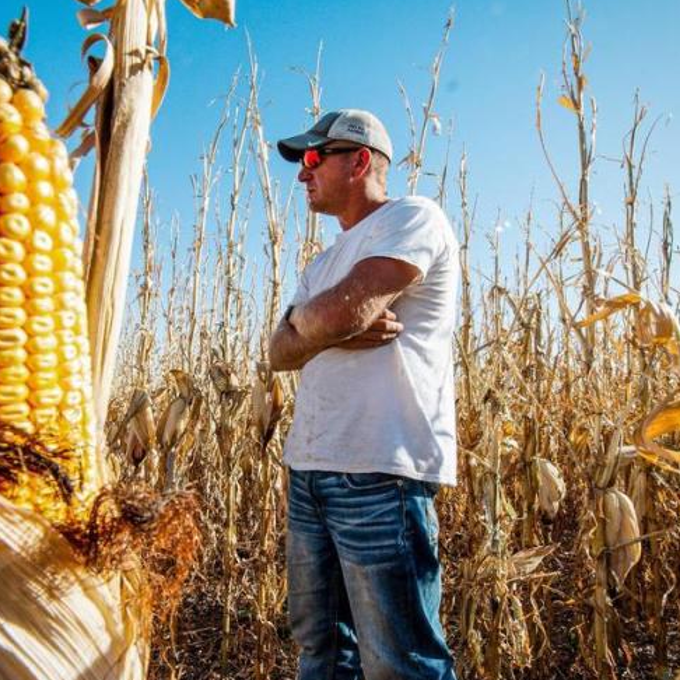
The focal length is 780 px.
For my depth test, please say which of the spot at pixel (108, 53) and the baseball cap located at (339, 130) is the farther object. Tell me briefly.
The baseball cap located at (339, 130) is more distant.
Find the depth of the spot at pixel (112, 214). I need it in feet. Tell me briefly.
Depth: 2.8 feet.
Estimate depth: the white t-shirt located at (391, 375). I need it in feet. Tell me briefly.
About 5.6 feet from the camera.
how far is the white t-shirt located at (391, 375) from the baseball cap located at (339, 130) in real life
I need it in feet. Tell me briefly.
About 2.2 feet.
